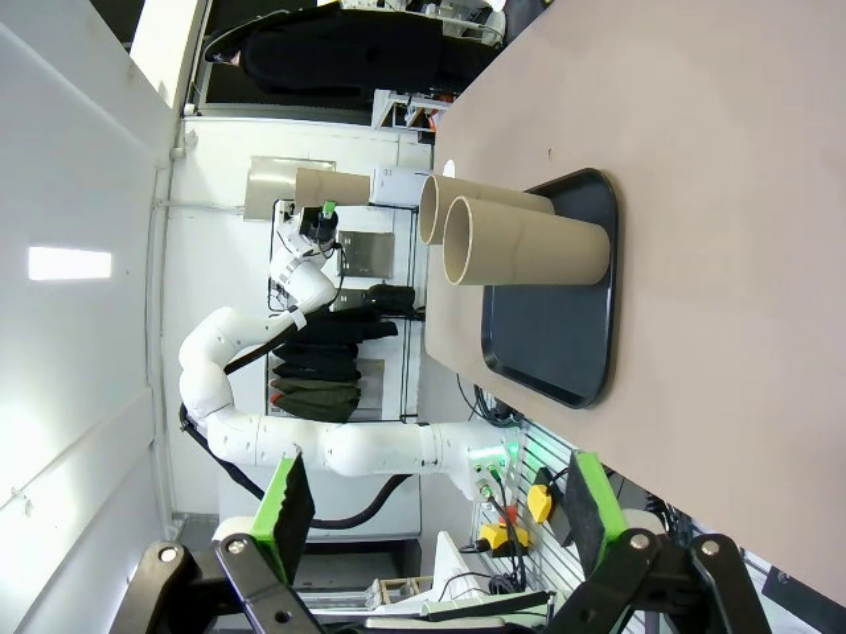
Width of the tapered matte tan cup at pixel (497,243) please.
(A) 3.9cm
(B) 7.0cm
(B) 7.0cm
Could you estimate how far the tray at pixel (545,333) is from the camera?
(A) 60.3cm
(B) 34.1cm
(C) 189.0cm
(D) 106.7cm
(A) 60.3cm
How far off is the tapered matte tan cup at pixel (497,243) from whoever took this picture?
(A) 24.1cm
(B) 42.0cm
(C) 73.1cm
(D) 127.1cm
(B) 42.0cm
